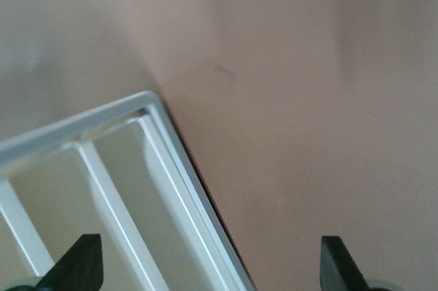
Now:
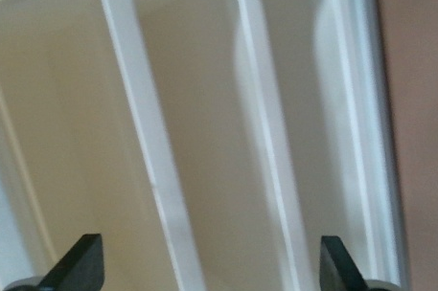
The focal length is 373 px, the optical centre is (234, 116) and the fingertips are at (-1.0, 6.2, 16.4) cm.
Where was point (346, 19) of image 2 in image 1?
[161, 148]
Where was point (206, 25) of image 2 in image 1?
[66, 182]
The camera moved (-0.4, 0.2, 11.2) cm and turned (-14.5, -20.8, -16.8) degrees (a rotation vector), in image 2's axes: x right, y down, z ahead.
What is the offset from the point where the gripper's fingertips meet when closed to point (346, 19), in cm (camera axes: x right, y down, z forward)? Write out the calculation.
Match in image 1: (161, 148)
Lens distortion: small
With the camera's turn undone = (161, 148) rotated by (14.5, 20.8, 16.8) degrees = (305, 51)
Shift in x = 305 - 346 = -41 px
Pixels from centre = 305 - 234 = 71 px
Depth = (focal length * move right - pixels from centre * move ahead) / shift = (373 * (-0.4) - 71 * 11.2) / (-41) = (-149.2 - 795.2) / (-41) = -944.4 / (-41) = 23.0 cm
Right of the camera = (x - centre x) * depth / focal length = (346 - 234) * 23.0 / 373 = 6.9 cm
Down from the camera = (y - centre y) * depth / focal length = (19 - 116) * 23.0 / 373 = -6.0 cm
From the fingertips = (right, down, depth) - fingertips = (6.9, -6.0, 23.0) - (-1.0, 6.2, 16.4) = (7.9, -12.2, 6.6) cm
Between the fingers? no
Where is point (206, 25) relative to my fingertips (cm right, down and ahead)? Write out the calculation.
Match in image 1: (66, 182)
Lens distortion: small
With the camera's turn undone = (66, 182) rotated by (14.5, 20.8, 16.8) degrees = (213, 58)
Shift in y = 58 - 25 = 33 px
Pixels from centre = 58 - 116 = -58 px
Depth = (focal length * move down - pixels from centre * move ahead) / shift = (373 * 0.2 - (-58) * 11.2) / 33 = (74.6 - (-649.6)) / 33 = 724.2 / 33 = 21.9 cm
Right of the camera = (x - centre x) * depth / focal length = (206 - 234) * 21.9 / 373 = -1.6 cm
Down from the camera = (y - centre y) * depth / focal length = (25 - 116) * 21.9 / 373 = -5.3 cm
From the fingertips = (right, down, depth) - fingertips = (-1.6, -5.3, 21.9) - (-1.0, 6.2, 16.4) = (-0.6, -11.5, 5.5) cm
Between the fingers? no
